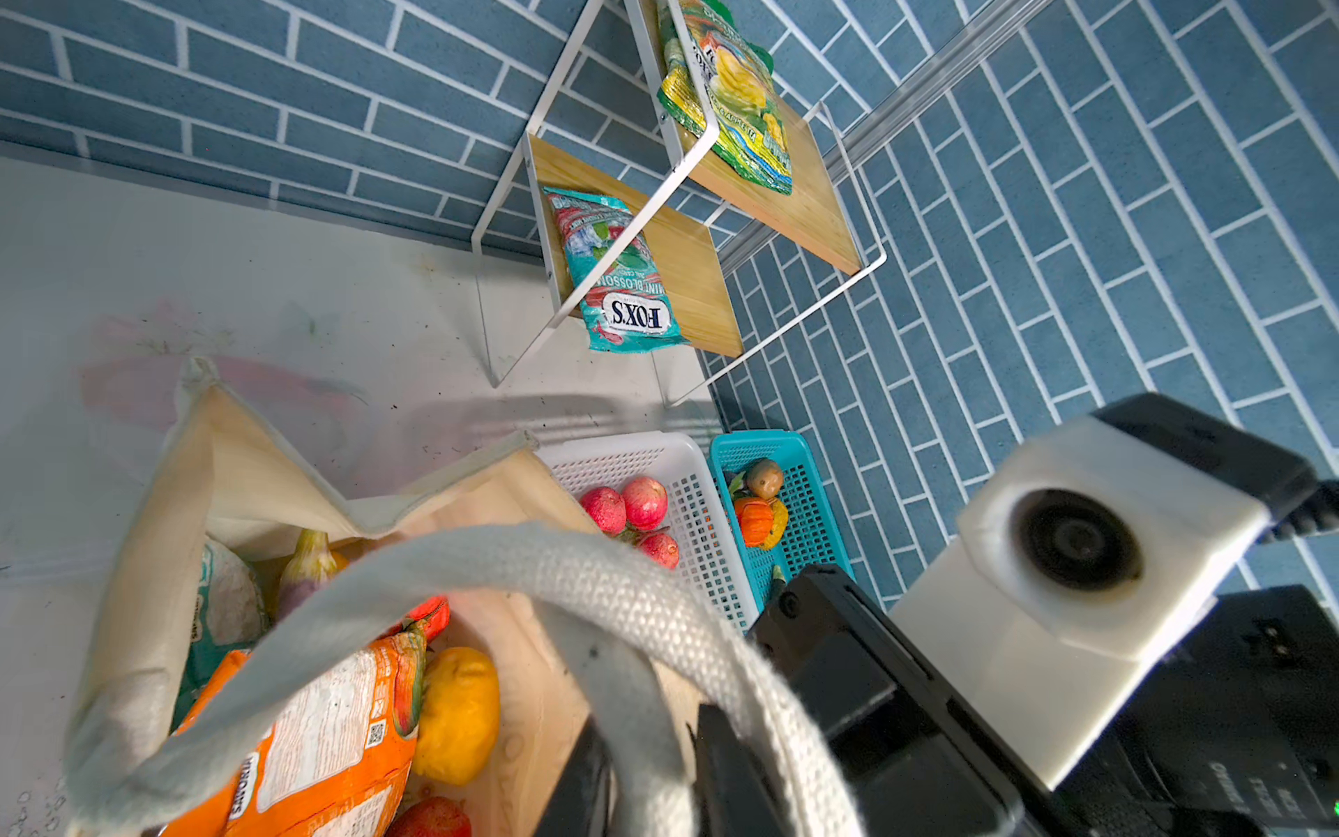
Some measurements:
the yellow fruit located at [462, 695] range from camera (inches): 12.3
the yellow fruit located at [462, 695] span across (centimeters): 5.1
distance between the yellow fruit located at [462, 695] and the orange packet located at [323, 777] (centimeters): 8.2
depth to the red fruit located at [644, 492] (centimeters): 56.7
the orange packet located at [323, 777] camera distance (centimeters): 24.7
